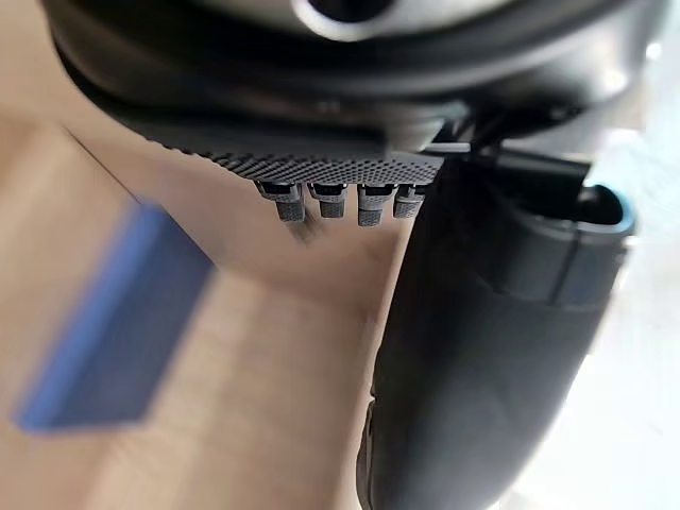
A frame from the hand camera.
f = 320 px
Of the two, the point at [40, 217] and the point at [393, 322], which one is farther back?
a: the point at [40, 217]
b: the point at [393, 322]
a: the point at [40, 217]
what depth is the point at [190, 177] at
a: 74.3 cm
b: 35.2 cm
b: 35.2 cm
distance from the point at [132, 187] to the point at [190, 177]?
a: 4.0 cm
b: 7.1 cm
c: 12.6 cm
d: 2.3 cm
c: 12.6 cm
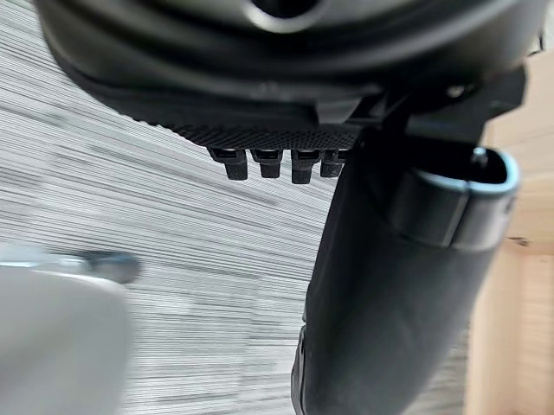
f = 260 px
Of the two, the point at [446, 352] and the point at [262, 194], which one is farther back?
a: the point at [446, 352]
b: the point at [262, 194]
b: the point at [262, 194]
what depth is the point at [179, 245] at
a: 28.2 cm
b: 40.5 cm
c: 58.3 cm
c: 58.3 cm
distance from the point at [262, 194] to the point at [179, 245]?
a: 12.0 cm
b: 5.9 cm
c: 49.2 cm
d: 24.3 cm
d: 24.3 cm
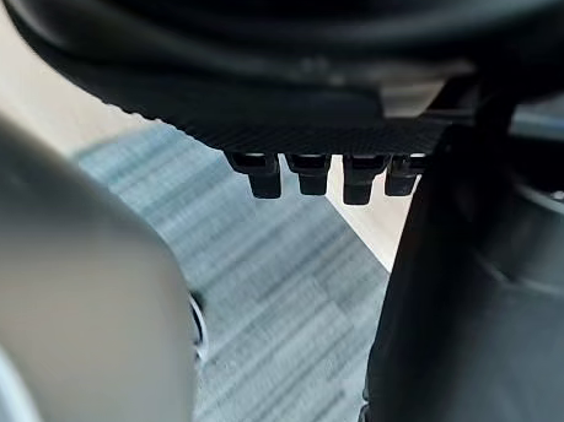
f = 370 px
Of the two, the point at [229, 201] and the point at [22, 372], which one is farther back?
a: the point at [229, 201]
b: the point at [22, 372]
a: the point at [229, 201]
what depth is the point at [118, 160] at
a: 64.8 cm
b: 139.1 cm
a: 64.8 cm
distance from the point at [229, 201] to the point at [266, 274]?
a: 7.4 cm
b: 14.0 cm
b: 14.0 cm
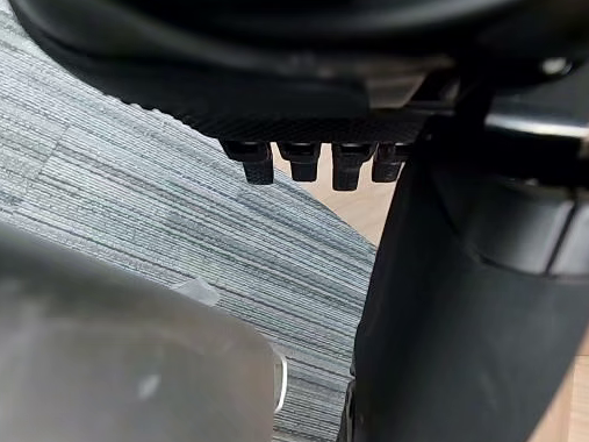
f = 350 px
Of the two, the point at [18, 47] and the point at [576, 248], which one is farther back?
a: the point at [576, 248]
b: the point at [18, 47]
b: the point at [18, 47]
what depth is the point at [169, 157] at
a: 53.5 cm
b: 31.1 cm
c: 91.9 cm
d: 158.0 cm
a: 53.5 cm
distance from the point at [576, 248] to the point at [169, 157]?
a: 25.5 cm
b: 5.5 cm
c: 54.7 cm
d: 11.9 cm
c: 54.7 cm
